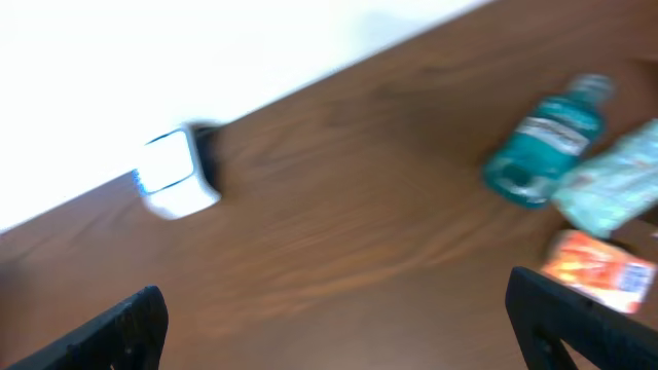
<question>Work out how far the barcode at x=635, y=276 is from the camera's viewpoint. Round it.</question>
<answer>I'd estimate 31 centimeters.</answer>
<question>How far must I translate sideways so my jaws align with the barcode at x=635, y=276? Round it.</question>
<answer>Maybe 29 centimeters right.</answer>
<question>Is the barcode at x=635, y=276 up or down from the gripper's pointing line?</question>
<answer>Shift down.</answer>
